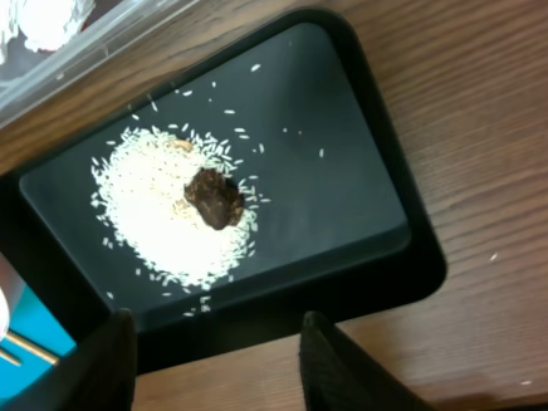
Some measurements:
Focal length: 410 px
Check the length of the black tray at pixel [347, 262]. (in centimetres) 27.3
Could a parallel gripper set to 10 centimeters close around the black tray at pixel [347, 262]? no
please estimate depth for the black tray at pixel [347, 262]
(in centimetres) 29.0
